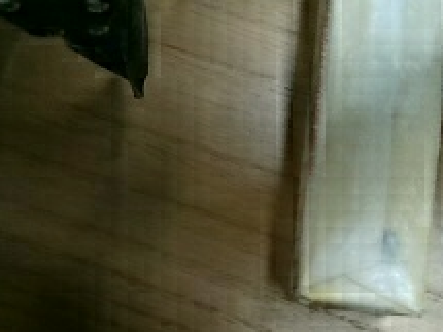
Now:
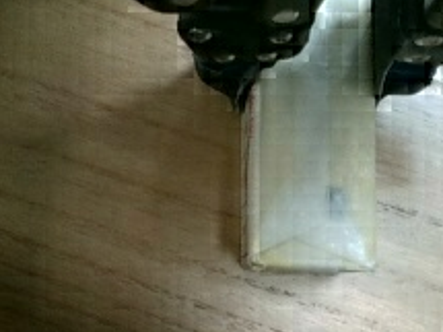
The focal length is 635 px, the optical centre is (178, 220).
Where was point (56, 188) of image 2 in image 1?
[164, 233]
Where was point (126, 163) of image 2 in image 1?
[232, 211]
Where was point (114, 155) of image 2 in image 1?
[220, 202]
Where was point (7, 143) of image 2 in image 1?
[117, 189]
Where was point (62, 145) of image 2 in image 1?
[171, 191]
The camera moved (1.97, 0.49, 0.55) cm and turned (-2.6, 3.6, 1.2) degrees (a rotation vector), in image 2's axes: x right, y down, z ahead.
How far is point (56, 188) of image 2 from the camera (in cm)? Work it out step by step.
Same point in image 1: (164, 233)
Lens distortion: small
Corrected for the turn = (164, 233) rotated by (2.6, -3.6, -1.2) degrees = (124, 205)
Disparity in x = 124 - 56 = 68 px
Pixels from centre = 124 - 178 = -54 px
Depth = (focal length * move right - pixels from centre * move ahead) / disparity = (635 * 1.97 - (-54) * 0.55) / 68 = (1250.95 - (-29.7)) / 68 = 1280.65 / 68 = 18.8 cm
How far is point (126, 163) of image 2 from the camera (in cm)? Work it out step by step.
Same point in image 1: (232, 211)
Lens distortion: small
Corrected for the turn = (232, 211) rotated by (2.6, -3.6, -1.2) degrees = (192, 182)
Disparity in x = 192 - 126 = 66 px
Pixels from centre = 192 - 178 = 14 px
Depth = (focal length * move right - pixels from centre * move ahead) / disparity = (635 * 1.97 - 14 * 0.55) / 66 = (1250.95 - 7.7) / 66 = 1243.25 / 66 = 18.8 cm
